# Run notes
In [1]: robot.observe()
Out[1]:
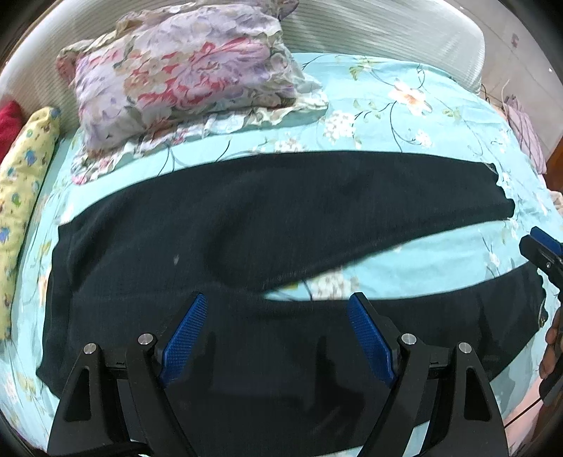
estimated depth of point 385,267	19 centimeters
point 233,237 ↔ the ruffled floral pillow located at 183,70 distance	25 centimeters
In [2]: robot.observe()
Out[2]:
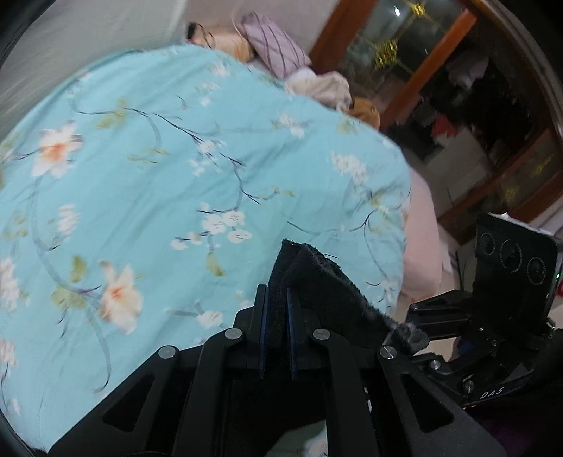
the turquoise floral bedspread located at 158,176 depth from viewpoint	23 centimeters
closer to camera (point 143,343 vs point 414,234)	point 143,343
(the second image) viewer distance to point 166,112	28 centimeters
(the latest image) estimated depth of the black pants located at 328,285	12 centimeters
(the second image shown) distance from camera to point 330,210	30 centimeters
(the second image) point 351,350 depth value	7 centimeters
